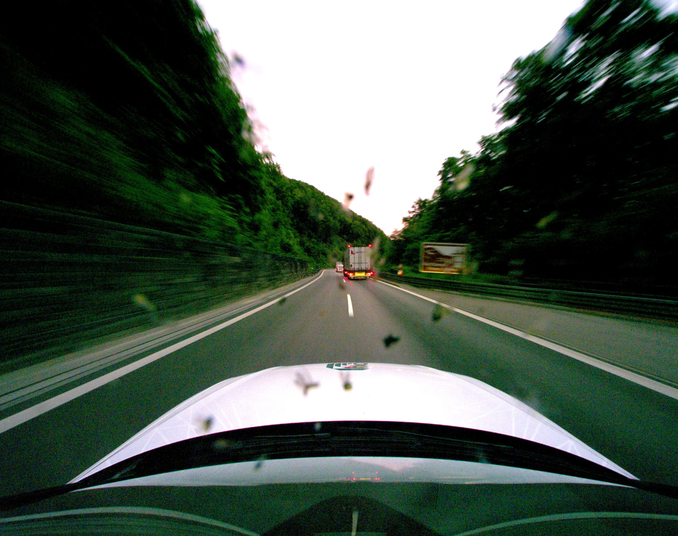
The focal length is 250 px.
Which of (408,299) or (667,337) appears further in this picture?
(408,299)

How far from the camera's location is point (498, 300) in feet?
43.9

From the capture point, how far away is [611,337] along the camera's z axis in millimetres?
5752

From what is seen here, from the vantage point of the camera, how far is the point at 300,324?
697cm

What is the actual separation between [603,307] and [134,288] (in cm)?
1519

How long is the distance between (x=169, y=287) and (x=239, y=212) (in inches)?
715

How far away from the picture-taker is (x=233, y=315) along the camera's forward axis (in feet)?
28.7

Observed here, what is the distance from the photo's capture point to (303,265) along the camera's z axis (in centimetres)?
3328

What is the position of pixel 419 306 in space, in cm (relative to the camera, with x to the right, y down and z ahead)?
(294, 152, 978)

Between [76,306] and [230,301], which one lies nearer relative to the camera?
[76,306]

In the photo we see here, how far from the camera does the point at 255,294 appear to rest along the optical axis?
44.9ft

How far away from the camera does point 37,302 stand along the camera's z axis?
13.5ft

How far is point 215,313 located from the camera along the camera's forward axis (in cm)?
881

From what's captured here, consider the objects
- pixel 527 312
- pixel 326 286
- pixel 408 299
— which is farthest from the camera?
pixel 326 286

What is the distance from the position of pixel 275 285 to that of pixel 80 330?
43.5 ft

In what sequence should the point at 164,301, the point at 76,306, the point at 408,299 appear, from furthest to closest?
1. the point at 408,299
2. the point at 164,301
3. the point at 76,306

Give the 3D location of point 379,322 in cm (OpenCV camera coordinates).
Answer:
(98, 154, 704)

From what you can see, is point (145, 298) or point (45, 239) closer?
point (45, 239)

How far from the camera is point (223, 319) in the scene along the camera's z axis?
7.95m

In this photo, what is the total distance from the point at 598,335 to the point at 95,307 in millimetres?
10829

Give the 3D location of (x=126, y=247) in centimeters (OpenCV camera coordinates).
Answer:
(-501, -43, 586)

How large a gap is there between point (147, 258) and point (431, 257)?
61.4 feet

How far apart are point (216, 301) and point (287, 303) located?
2.87 m
